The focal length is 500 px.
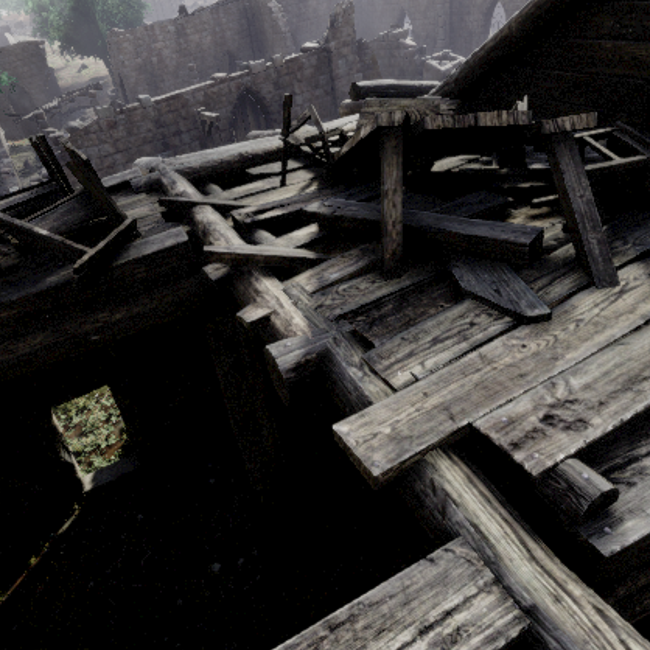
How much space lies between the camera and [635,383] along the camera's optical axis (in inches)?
106

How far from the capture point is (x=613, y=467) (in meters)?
2.50

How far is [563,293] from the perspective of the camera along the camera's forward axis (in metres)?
3.27

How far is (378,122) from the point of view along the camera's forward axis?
3.42 m

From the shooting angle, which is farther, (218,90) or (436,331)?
(218,90)

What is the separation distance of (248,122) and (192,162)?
549 inches

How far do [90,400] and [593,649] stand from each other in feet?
38.8

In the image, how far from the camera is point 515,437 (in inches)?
98.6

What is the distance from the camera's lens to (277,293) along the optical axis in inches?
150

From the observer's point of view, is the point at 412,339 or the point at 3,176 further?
the point at 3,176

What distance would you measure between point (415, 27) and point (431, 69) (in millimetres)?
16075

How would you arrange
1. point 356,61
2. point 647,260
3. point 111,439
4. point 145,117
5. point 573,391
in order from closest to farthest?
point 573,391, point 647,260, point 111,439, point 145,117, point 356,61

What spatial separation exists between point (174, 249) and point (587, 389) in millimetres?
3668

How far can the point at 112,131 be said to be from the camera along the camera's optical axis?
16393mm

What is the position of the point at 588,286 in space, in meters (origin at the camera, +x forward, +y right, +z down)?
(3.33, 1.63, -0.26)

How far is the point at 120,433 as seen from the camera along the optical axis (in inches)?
422

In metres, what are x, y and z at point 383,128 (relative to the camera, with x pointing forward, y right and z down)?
(3.51, 0.39, -1.40)

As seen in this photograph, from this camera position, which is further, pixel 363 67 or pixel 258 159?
pixel 363 67

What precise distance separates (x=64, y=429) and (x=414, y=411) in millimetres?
10730

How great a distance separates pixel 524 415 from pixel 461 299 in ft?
3.55

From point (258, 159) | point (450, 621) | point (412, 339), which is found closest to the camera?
point (450, 621)

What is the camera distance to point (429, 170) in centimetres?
532

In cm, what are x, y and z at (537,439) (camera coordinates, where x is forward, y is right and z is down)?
(248, 96, 52)
